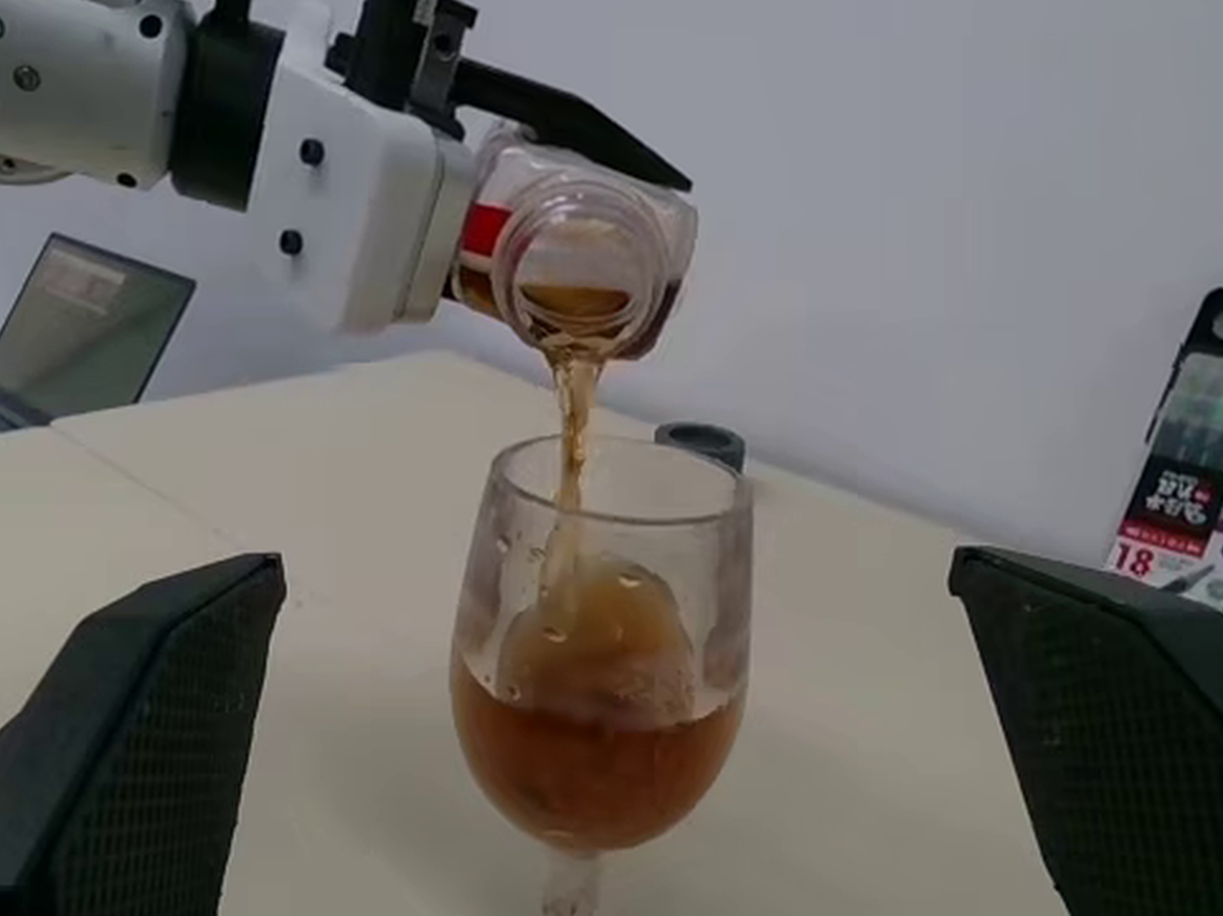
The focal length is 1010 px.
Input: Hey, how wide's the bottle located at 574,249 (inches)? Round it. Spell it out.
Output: two inches
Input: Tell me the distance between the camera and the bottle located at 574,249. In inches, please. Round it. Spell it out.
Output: eight inches
